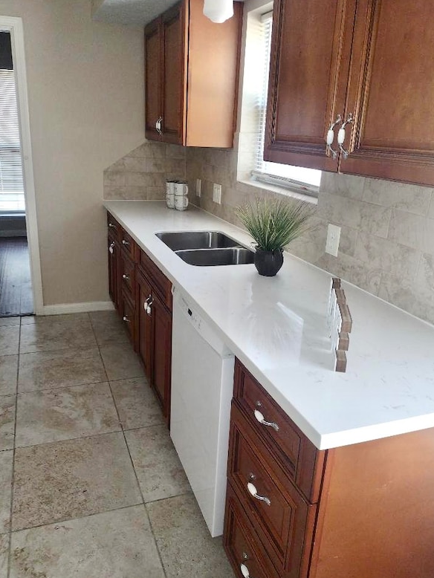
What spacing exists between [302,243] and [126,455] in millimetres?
1281

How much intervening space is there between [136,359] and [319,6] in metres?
2.29

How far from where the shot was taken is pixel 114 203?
3.55 metres

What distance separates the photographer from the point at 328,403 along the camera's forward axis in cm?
106

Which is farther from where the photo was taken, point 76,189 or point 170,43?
point 76,189

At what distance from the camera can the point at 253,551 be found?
138cm

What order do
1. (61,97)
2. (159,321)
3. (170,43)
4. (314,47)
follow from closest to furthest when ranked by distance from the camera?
1. (314,47)
2. (159,321)
3. (170,43)
4. (61,97)

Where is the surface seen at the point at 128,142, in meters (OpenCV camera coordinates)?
(-0.66, -1.10, 3.54)

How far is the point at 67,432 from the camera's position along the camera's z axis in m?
2.34

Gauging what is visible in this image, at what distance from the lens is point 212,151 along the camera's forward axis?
3.18 metres

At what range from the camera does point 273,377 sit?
45.4 inches

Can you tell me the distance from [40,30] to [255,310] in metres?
2.71

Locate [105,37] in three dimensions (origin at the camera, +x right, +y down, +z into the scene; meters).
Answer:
(-0.77, -1.75, 3.26)

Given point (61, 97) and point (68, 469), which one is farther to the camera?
point (61, 97)

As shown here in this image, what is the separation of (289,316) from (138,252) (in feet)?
4.23

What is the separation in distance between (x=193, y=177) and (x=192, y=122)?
0.93 metres

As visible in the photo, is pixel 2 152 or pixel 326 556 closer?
pixel 326 556

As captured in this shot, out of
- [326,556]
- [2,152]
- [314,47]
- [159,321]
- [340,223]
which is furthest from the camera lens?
[2,152]

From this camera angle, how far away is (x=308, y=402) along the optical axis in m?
1.05

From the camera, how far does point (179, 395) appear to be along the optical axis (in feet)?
6.38

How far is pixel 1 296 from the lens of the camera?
4.11 metres

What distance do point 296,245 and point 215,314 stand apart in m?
0.90

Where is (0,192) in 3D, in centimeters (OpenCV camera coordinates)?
(-287, -129, 624)
